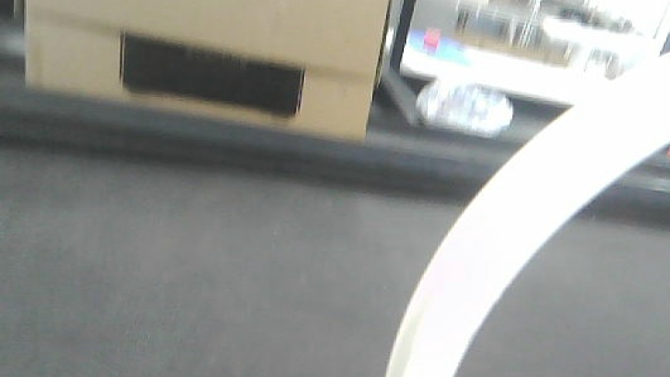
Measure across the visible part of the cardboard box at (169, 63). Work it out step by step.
Physical size: about 46.8 cm
Edge pixels: (27, 63), (377, 63)
Size in the image = 377 - 27 = 350 px
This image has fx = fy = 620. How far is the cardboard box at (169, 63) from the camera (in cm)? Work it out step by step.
Distance = focal length * physical size / size in the image = 620 * 46.8 / 350 = 82.9 cm
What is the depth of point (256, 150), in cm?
93.3
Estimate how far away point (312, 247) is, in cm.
80.3
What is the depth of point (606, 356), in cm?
74.2
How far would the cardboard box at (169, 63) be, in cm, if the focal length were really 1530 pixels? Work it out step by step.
Distance = focal length * physical size / size in the image = 1530 * 46.8 / 350 = 204.6 cm
